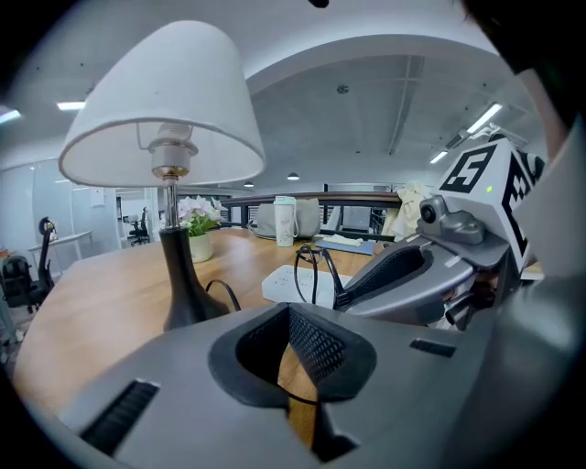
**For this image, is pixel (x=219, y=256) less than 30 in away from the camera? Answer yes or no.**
yes

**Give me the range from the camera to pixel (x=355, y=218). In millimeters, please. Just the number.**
5586

